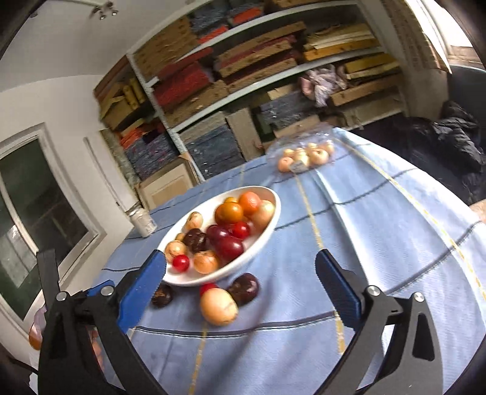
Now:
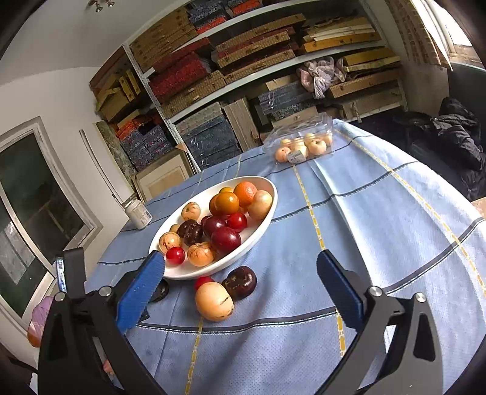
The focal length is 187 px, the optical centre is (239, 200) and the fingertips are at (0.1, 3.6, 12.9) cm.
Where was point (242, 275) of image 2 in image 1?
[245, 281]
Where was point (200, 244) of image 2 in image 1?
[205, 252]
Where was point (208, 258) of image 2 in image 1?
[213, 266]
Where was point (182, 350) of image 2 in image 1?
[186, 354]
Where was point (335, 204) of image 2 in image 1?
[335, 213]
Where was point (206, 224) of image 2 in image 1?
[210, 233]
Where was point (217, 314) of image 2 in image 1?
[222, 318]
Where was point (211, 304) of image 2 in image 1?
[216, 309]
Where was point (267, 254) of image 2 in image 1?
[270, 261]
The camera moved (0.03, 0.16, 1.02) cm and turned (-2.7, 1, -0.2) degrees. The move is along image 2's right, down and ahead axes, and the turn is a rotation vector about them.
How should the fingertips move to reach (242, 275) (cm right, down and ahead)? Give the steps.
Match in image 1: (245, 281)
Lens distortion: small
Without the rotation = (245, 281) rotated by (2.7, -1, 0.2) degrees = (241, 271)
Disparity in y = 271 - 275 = -4 px, too small to triangulate
Depth ≈ 20.2 cm
Right of the camera ≈ 0.3 cm
Down from the camera ≈ 8.6 cm
Offset = (right, down, depth) - fingertips = (0.3, 8.6, 20.2) - (0.1, 3.6, 12.9) = (0.2, 5.0, 7.3) cm
Between the fingers? no
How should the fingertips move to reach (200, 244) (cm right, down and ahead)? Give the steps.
Match in image 1: (205, 252)
Lens distortion: small
Without the rotation = (205, 252) rotated by (2.7, -1, 0.2) degrees = (202, 243)
Disparity in x = 202 - 200 = 2 px, too small to triangulate
Depth ≈ 26.2 cm
Right of the camera ≈ -5.7 cm
Down from the camera ≈ 6.4 cm
Offset = (right, down, depth) - fingertips = (-5.7, 6.4, 26.2) - (0.1, 3.6, 12.9) = (-5.8, 2.8, 13.3) cm
Between the fingers? no
